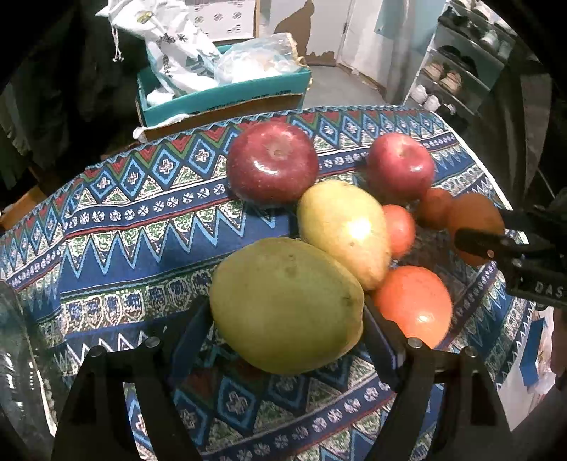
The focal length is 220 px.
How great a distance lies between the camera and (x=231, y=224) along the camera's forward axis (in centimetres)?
17.4

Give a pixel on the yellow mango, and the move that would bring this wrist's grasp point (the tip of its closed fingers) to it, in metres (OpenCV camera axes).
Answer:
[345,227], offset (0.037, -0.042, -0.007)

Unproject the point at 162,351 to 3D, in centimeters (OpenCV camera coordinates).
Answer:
(-4.4, 4.2, 6.4)

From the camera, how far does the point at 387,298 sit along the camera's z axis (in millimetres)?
120

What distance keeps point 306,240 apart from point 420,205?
0.476ft

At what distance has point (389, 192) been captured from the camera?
187mm

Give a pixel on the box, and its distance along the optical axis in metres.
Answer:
(226, 95), 0.321 metres

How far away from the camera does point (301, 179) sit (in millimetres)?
144

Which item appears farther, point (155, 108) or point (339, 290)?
point (155, 108)

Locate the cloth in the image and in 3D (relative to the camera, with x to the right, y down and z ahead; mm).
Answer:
(141, 227), at (-117, -10, 153)

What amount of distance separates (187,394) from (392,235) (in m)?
0.184

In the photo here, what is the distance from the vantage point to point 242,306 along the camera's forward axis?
0.282ft

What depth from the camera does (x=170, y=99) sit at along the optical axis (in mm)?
333

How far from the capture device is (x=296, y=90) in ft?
1.277

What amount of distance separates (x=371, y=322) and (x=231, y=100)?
1.334ft

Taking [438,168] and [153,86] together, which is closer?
[438,168]

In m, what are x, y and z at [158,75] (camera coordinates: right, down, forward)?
(-0.249, -0.330, 0.290)

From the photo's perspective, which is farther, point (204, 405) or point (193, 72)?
point (193, 72)

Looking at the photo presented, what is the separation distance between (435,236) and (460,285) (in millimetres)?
64

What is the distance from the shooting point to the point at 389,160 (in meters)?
0.171

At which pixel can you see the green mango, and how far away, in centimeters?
[287,304], 8.3 centimeters
